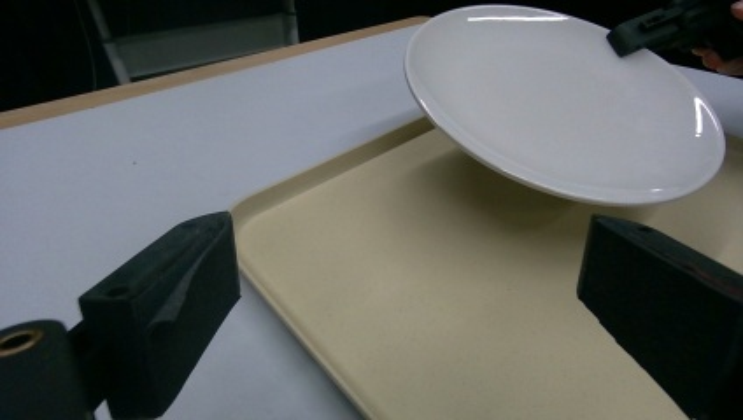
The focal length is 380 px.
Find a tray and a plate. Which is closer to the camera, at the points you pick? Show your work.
Tray: pixel (454, 287), depth ≈ 21.2 cm
Plate: pixel (561, 95), depth ≈ 26.8 cm
Compare the depths: 21.2 < 26.8
Closer to the camera: tray
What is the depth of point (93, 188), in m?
0.272
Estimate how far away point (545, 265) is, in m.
0.226
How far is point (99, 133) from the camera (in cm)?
32.9
